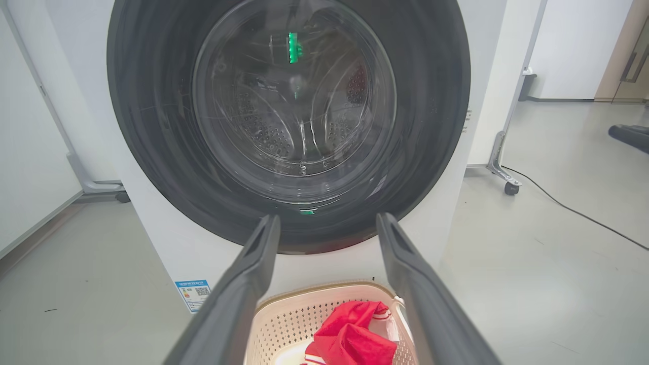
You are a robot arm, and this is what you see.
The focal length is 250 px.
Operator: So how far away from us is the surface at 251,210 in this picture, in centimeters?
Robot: 41.7
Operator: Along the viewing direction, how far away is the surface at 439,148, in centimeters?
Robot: 37.1
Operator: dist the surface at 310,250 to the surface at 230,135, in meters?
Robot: 0.239
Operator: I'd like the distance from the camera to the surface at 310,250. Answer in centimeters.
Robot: 44.2
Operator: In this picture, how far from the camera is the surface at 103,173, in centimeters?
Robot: 98.3
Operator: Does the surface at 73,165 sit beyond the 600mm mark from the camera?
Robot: yep
